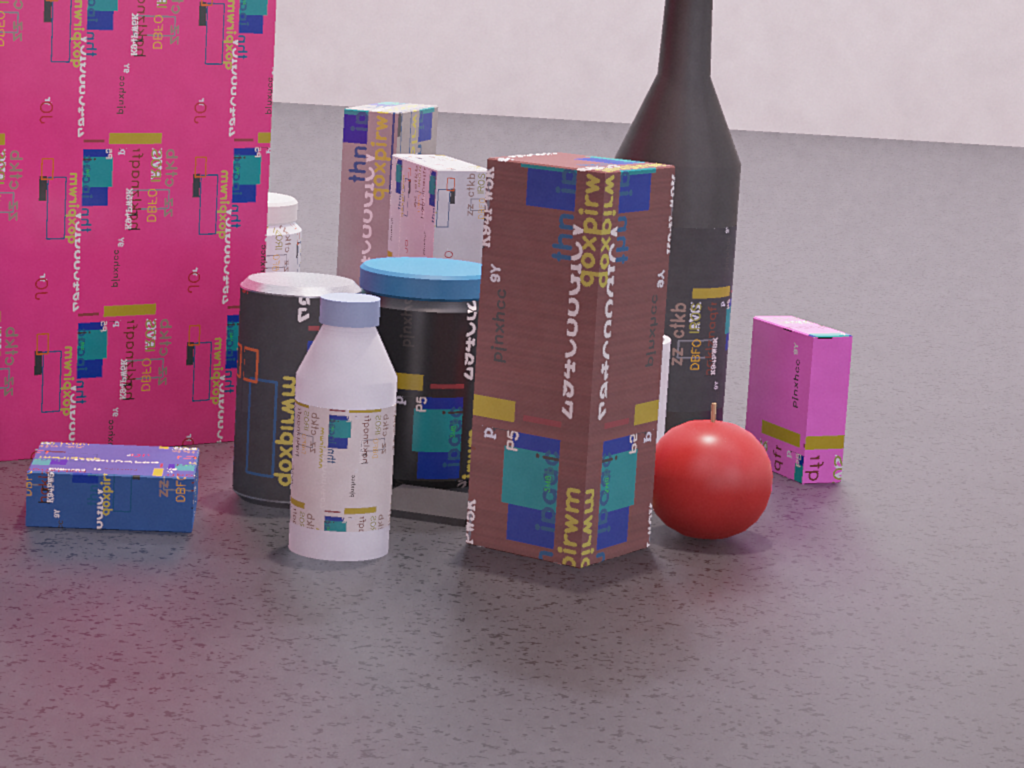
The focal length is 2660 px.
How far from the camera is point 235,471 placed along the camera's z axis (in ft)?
4.791

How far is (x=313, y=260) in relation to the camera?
246.1 cm

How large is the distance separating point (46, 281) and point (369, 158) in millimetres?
300

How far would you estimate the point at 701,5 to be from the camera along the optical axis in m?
1.564

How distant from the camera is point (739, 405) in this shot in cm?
184.1

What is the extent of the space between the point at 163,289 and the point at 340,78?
2.842 m

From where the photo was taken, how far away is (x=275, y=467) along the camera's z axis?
1.440 m

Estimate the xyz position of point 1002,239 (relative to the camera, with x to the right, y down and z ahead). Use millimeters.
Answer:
(548, -162, 2972)

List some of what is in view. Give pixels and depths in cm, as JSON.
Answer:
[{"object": "tile", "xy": [429, 505], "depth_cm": 145.6}]

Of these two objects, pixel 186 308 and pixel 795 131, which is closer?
pixel 186 308

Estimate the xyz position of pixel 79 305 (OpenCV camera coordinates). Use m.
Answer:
(-0.250, -0.045, 1.536)

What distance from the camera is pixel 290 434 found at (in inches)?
56.53

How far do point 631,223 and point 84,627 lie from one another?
35.0 centimetres

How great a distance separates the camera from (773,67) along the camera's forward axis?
4347 millimetres

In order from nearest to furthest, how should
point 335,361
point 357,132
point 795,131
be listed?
1. point 335,361
2. point 357,132
3. point 795,131

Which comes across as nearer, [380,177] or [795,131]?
[380,177]

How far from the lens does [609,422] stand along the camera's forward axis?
4.441 feet

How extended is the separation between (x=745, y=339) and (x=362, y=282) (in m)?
0.677
